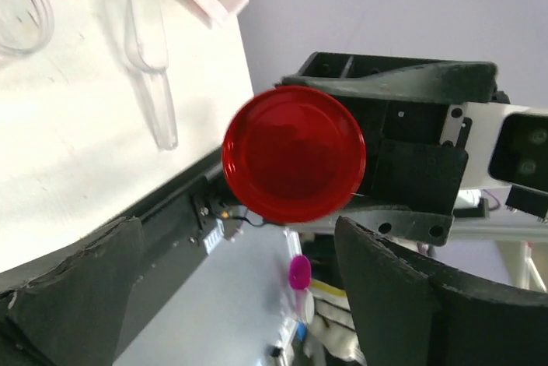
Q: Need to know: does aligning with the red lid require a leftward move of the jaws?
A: no
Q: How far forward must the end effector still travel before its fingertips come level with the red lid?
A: 40 mm
